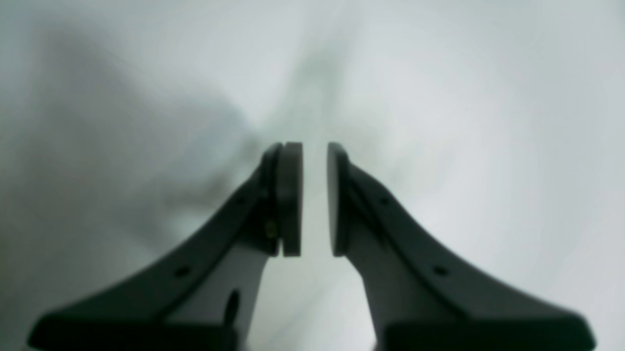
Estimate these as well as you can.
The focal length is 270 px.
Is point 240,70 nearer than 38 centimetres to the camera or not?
Yes.

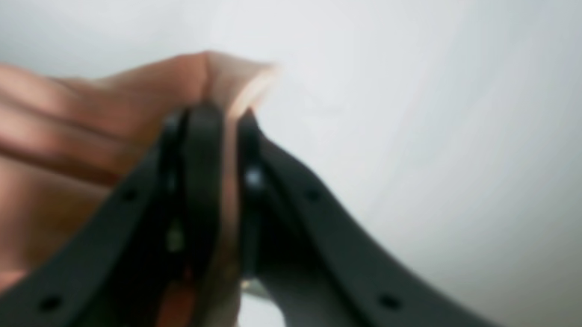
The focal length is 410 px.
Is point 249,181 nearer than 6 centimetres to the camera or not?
No.

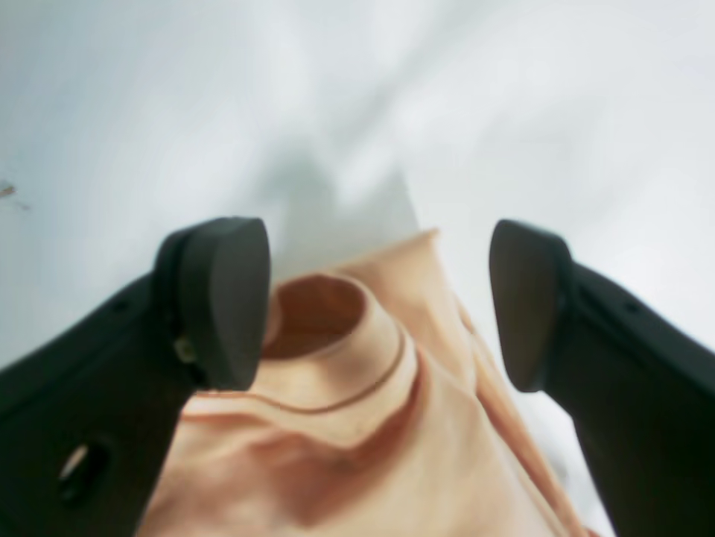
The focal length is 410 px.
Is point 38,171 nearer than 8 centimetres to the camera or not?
No.

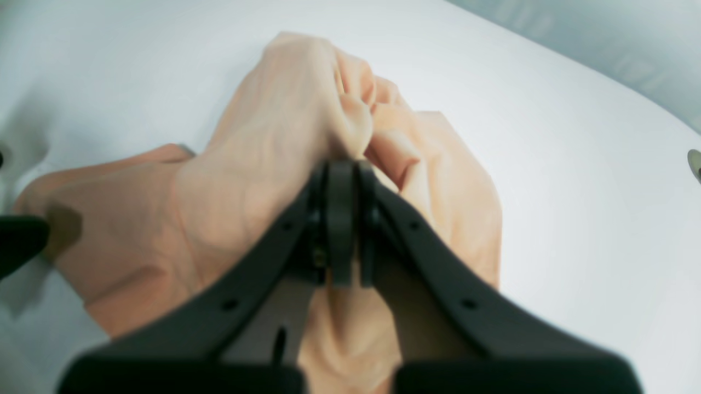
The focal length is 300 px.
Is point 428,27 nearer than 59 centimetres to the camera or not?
Yes.

